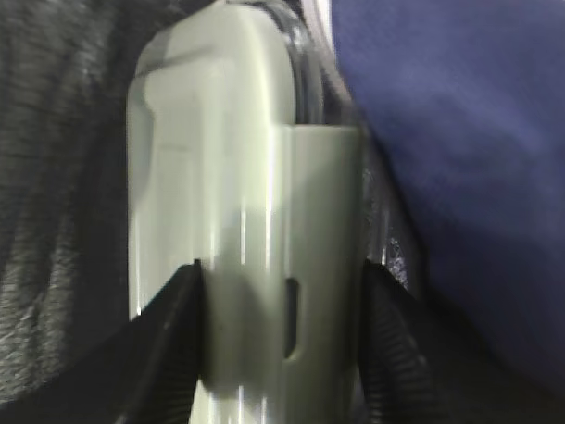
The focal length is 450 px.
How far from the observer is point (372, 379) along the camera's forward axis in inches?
3.98

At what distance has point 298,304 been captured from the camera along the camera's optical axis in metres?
0.09

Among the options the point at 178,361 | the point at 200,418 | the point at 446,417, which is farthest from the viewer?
the point at 200,418

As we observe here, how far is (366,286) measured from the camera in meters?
0.10

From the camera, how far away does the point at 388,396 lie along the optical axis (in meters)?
0.09

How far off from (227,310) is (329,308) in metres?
0.02

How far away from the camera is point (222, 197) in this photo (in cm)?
9.8

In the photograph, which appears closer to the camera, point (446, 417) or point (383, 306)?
point (446, 417)

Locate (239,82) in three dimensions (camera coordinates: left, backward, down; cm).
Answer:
(0.9, -9.3, -2.7)

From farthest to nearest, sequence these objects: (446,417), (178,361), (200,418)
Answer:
(200,418), (178,361), (446,417)

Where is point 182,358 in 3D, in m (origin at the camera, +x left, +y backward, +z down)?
(0.020, -0.091, 0.029)

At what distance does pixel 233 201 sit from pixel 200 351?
36mm

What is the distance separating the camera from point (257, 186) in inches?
3.60

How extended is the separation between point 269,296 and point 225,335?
0.049 ft

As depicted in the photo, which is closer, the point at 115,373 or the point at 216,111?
the point at 115,373

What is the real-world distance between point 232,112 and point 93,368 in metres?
0.05

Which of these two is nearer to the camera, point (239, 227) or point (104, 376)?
point (104, 376)

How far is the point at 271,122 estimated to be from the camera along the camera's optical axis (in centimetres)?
8.9

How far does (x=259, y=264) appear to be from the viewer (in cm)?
9.2

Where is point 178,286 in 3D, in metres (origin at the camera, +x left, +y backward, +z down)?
(0.023, -0.100, 0.016)

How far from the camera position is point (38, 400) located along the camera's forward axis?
0.06 meters

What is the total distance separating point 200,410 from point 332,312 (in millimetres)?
41
